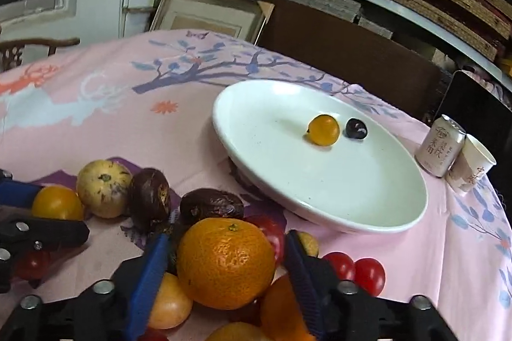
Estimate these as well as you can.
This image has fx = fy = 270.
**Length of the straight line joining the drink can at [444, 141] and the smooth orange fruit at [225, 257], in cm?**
roughly 39.7 cm

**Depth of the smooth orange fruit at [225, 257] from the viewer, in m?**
Roughly 0.104 m from the viewpoint.

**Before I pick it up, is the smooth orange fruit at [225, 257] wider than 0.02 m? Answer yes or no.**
Yes.

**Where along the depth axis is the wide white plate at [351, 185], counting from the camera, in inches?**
Close to 10.1 in.

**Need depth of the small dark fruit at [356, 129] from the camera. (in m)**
About 0.325 m.

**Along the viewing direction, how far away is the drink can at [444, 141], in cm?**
It's about 30.4 cm away.

